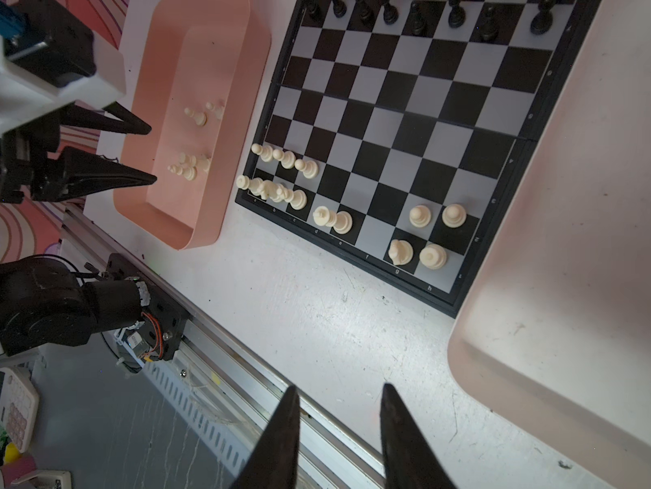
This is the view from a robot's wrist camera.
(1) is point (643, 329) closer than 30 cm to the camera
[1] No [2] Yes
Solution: [2] Yes
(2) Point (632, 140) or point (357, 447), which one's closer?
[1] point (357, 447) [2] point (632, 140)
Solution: [2] point (632, 140)
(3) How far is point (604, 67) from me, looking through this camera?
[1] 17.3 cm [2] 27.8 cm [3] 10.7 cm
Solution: [1] 17.3 cm
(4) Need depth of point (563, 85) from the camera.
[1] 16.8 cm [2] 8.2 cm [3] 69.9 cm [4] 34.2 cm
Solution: [1] 16.8 cm
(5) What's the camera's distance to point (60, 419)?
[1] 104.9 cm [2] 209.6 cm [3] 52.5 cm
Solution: [3] 52.5 cm
